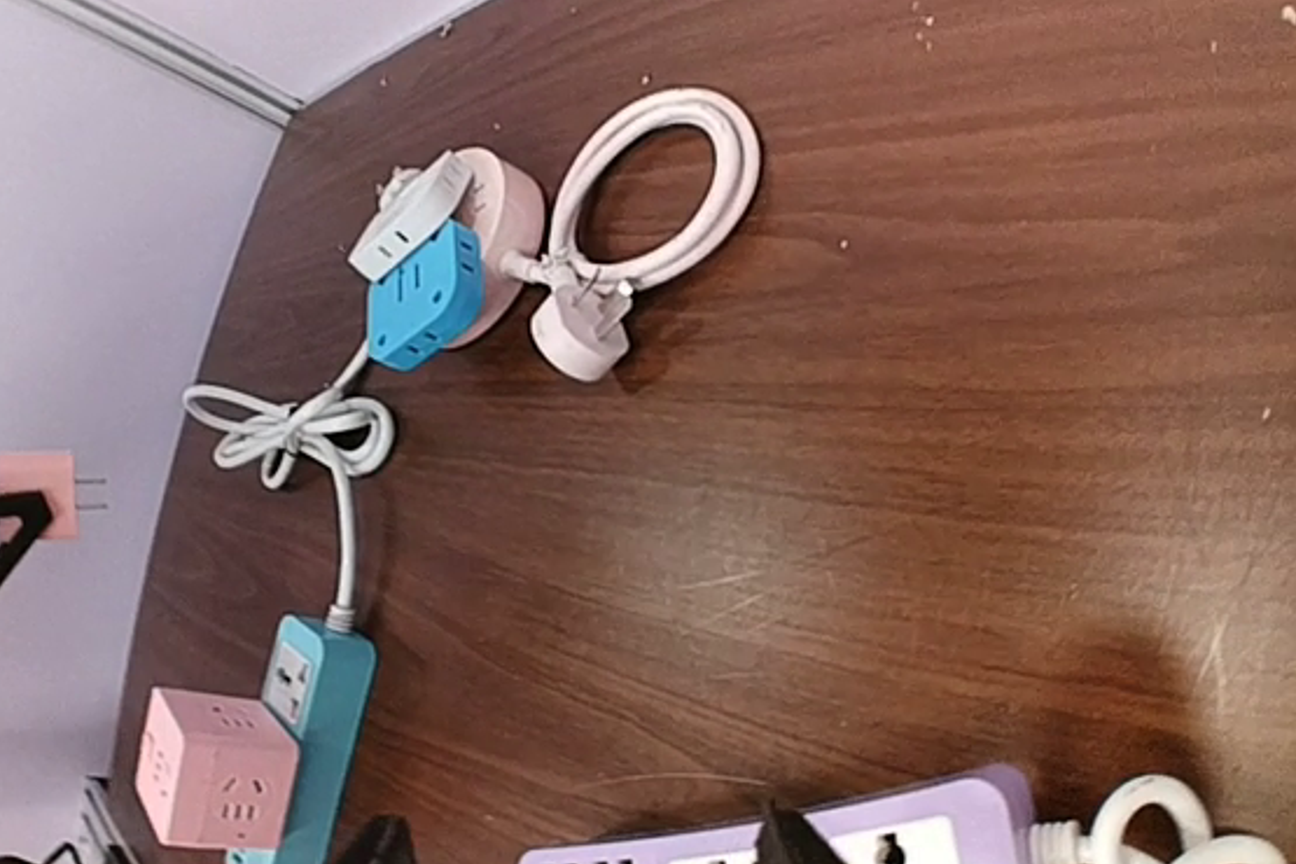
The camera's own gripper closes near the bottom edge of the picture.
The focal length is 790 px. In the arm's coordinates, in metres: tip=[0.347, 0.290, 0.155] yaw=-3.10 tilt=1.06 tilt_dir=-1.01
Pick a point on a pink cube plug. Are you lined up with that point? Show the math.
Pink cube plug: pixel (216, 776)
Spot straight below the gripper: (895, 801)
Offset right in the image ≈ -0.277 m
Offset up in the image ≈ 0.007 m
Image right, in the arm's axes = (cos(yaw), sin(yaw)) = (cos(-3.10), sin(-3.10)) = (-0.999, -0.042)
Image up, in the arm's axes = (-sin(yaw), cos(yaw)) = (0.042, -0.999)
Move = offset right * image right + offset up * image up = -0.277 * (-0.999, -0.042) + 0.007 * (0.042, -0.999) = (0.277, 0.005) m
Goal = tip + move = (0.347, 0.290) + (0.277, 0.005) = (0.624, 0.295) m
Length of the move = sqrt(0.277^2 + 0.005^2) = 0.277 m
Lined up (within 0.02 m)? 0.277 >= 0.02, so no
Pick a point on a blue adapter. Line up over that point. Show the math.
Blue adapter: pixel (318, 680)
Spot straight below the gripper: (895, 801)
Offset right in the image ≈ -0.262 m
Offset up in the image ≈ 0.057 m
Image right, in the arm's axes = (cos(yaw), sin(yaw)) = (cos(-3.10), sin(-3.10)) = (-0.999, -0.042)
Image up, in the arm's axes = (-sin(yaw), cos(yaw)) = (0.042, -0.999)
Move = offset right * image right + offset up * image up = -0.262 * (-0.999, -0.042) + 0.057 * (0.042, -0.999) = (0.264, -0.046) m
Goal = tip + move = (0.347, 0.290) + (0.264, -0.046) = (0.611, 0.244) m
Length of the move = sqrt(0.264^2 + (-0.046)^2) = 0.268 m
Lined up to begin with (within 0.02 m)? 0.268 >= 0.02, so no
